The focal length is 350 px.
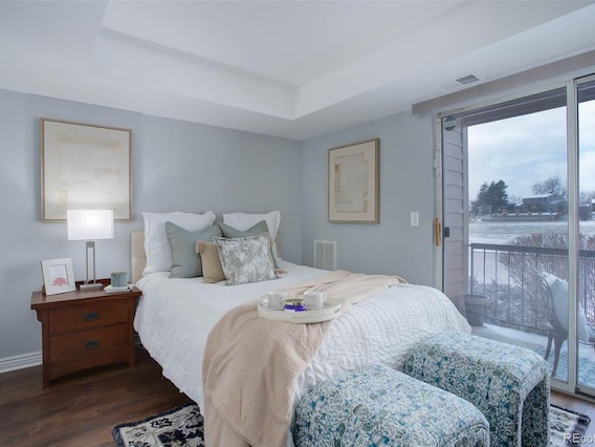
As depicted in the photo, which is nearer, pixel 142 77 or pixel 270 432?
pixel 270 432

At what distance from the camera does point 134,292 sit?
9.00 ft

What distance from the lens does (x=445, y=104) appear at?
2824 mm

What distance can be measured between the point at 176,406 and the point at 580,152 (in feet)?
10.1

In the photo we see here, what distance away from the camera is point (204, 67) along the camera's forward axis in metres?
2.91

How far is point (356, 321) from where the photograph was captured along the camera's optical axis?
1735 millimetres

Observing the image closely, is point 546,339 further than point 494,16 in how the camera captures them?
Yes

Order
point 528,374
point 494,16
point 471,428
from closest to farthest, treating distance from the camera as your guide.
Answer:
point 471,428 < point 528,374 < point 494,16

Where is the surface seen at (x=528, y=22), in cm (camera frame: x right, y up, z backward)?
(126, 109, -189)

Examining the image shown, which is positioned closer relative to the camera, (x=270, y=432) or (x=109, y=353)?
(x=270, y=432)

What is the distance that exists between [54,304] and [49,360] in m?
0.39

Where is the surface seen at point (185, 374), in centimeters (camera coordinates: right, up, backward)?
(-61, -82, -189)

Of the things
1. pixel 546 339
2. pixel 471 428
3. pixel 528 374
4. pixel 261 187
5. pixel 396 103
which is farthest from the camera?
pixel 261 187

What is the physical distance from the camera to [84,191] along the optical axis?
2965 mm

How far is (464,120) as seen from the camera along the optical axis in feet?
9.47

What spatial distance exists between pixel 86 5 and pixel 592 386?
3.71 meters

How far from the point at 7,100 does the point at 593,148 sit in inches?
166

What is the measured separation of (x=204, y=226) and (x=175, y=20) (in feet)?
5.75

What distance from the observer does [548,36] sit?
1.97 metres

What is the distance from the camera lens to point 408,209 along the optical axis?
3.22 metres

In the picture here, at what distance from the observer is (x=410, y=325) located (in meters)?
1.97

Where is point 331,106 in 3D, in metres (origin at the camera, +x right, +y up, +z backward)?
(0.30, 1.04, -3.08)

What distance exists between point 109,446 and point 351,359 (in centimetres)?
135
